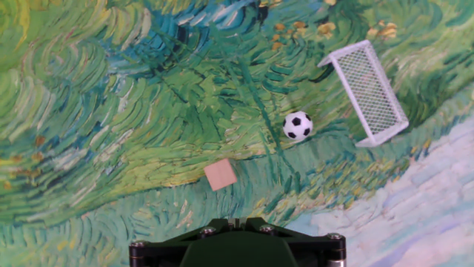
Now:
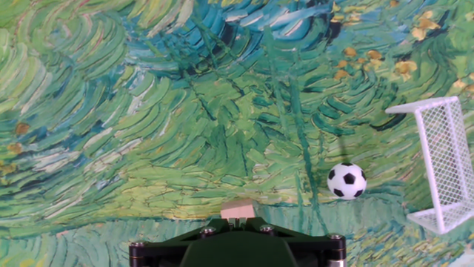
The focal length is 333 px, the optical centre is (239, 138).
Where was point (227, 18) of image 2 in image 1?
[179, 23]
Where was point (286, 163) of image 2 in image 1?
[250, 124]
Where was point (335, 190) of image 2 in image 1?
[288, 133]
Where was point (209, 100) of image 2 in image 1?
[179, 88]
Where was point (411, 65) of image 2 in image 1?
[330, 26]
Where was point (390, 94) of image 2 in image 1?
[319, 52]
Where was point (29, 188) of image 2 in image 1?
[53, 185]
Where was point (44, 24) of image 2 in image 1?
[42, 58]
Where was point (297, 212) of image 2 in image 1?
[267, 160]
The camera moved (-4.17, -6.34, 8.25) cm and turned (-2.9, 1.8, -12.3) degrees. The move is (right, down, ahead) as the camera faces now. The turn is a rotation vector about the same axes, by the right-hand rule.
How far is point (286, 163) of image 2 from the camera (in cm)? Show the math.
Same point in image 1: (250, 124)
Lens distortion: small
With the camera's turn undone = (250, 124) rotated by (2.9, -1.8, 12.3) degrees = (244, 109)
Shift in y = 109 - 163 = -54 px
Pixels from centre = 109 - 138 = -29 px
Depth = (focal length * move down - pixels from centre * move ahead) / shift = (333 * (-6.34) - (-29) * 8.25) / (-54) = (-2111.22 - (-239.25)) / (-54) = -1871.97 / (-54) = 34.7 cm
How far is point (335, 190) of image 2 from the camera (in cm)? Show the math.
Same point in image 1: (288, 133)
Lens distortion: small
With the camera's turn undone = (288, 133) rotated by (2.9, -1.8, 12.3) degrees = (279, 126)
Shift in y = 126 - 190 = -64 px
Pixels from centre = 126 - 138 = -12 px
Depth = (focal length * move down - pixels from centre * move ahead) / shift = (333 * (-6.34) - (-12) * 8.25) / (-64) = (-2111.22 - (-99)) / (-64) = -2012.22 / (-64) = 31.4 cm
